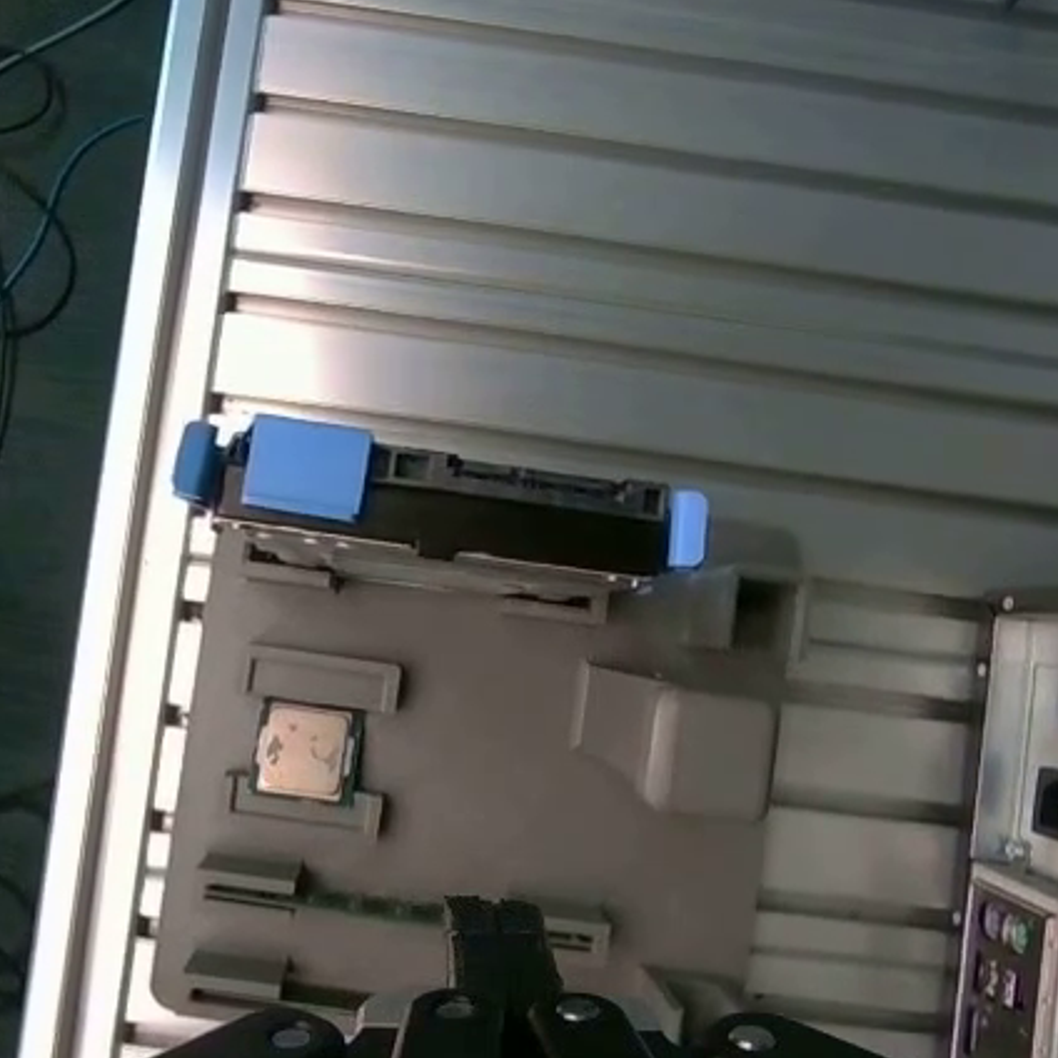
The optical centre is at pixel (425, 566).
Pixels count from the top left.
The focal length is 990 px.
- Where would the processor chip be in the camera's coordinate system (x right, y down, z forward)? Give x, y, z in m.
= (-0.044, 0.066, 0.357)
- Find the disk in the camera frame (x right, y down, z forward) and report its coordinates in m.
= (0.006, -0.013, 0.222)
